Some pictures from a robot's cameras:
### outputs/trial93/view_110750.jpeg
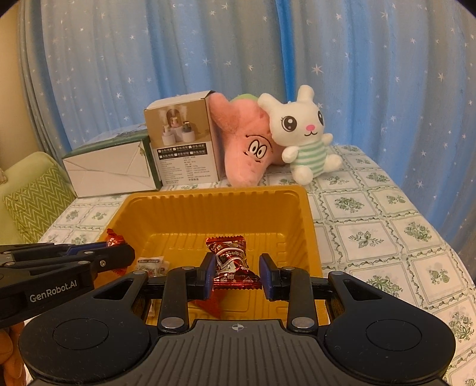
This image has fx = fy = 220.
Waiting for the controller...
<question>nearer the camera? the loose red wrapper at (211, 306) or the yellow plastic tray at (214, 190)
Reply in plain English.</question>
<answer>The loose red wrapper is nearer the lens.</answer>
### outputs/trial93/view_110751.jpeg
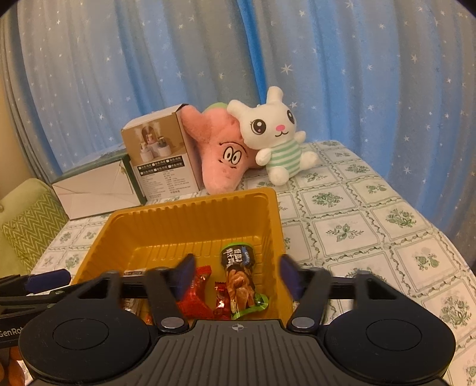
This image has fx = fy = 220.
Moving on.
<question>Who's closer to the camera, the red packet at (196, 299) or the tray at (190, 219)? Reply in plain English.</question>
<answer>the red packet</answer>
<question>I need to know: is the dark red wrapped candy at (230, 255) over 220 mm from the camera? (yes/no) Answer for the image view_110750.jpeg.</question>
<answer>No.</answer>
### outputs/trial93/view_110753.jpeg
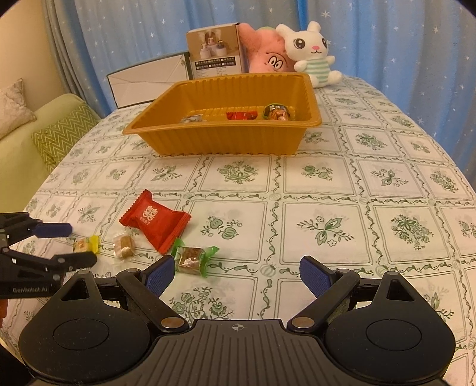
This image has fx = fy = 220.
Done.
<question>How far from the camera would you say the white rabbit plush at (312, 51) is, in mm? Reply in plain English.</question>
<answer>Its depth is about 415 mm.</answer>
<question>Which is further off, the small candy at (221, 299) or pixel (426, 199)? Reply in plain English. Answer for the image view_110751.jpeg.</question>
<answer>Pixel (426, 199) sits farther back.</answer>
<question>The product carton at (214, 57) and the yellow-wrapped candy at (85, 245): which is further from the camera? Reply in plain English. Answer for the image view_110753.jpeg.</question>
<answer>It's the product carton.</answer>
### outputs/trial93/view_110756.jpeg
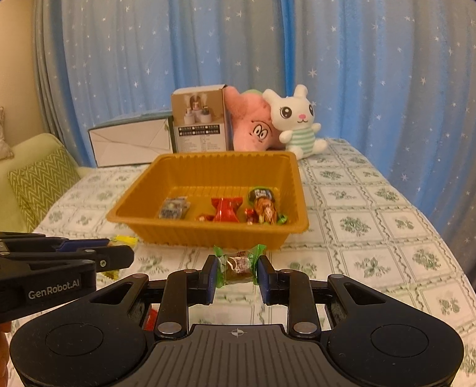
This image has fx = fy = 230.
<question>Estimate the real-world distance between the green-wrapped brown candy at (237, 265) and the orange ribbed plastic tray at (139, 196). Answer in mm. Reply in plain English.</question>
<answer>Around 289 mm, point to point.</answer>
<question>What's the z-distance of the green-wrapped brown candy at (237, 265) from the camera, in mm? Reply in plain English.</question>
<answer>Roughly 129 mm from the viewpoint.</answer>
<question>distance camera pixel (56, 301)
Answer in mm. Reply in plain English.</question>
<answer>Roughly 75 mm.</answer>
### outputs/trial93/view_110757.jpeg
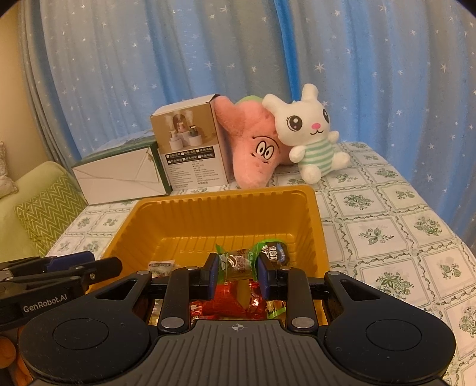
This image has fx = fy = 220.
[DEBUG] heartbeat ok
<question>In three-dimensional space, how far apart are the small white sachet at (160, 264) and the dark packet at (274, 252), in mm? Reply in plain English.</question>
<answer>Best guess: 155 mm.</answer>
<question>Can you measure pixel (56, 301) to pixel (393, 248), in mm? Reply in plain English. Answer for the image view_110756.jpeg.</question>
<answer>Close to 387 mm.</answer>
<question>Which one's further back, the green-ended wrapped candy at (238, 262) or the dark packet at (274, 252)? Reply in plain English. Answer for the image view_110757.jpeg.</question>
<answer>The more distant is the dark packet.</answer>
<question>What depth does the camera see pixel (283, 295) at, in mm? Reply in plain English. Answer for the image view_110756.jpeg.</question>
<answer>Somewhere near 91 mm.</answer>
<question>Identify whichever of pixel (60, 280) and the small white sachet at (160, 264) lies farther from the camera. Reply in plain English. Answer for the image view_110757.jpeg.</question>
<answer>It would be the small white sachet at (160, 264).</answer>
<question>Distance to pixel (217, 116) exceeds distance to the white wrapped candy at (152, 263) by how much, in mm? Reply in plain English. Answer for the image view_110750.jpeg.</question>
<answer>Roughly 140 mm farther from the camera.</answer>
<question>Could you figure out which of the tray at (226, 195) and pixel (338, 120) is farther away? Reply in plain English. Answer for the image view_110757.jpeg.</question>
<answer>Pixel (338, 120).</answer>
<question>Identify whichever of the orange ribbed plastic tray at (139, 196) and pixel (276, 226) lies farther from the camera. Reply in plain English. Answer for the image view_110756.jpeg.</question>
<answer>That's the orange ribbed plastic tray at (139, 196).</answer>
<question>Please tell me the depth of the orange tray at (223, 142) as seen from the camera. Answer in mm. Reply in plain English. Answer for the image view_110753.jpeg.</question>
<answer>I'd say 290 mm.</answer>
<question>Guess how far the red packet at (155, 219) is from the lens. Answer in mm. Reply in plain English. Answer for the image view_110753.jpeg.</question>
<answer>211 mm from the camera.</answer>
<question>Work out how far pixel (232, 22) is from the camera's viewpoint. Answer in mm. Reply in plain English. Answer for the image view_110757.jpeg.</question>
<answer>Depth: 477 mm.</answer>
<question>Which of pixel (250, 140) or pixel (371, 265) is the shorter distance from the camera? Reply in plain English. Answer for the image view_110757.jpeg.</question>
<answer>Pixel (371, 265), I think.</answer>
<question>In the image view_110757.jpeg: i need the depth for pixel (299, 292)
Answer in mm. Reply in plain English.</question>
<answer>The depth is 75 mm.</answer>
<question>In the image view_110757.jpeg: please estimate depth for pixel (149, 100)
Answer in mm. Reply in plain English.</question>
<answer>727 mm from the camera.</answer>
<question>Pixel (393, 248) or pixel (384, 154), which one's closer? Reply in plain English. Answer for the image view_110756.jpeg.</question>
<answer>Going with pixel (393, 248).</answer>
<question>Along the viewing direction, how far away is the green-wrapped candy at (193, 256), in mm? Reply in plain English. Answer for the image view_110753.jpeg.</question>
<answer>Around 184 mm.</answer>
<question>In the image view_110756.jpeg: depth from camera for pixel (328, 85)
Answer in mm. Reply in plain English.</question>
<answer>I'd estimate 646 mm.</answer>
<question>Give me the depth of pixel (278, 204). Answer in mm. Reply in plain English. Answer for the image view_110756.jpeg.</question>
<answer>I'd say 402 mm.</answer>
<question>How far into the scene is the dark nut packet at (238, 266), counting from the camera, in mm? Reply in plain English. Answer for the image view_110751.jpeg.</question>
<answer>The depth is 251 mm.</answer>
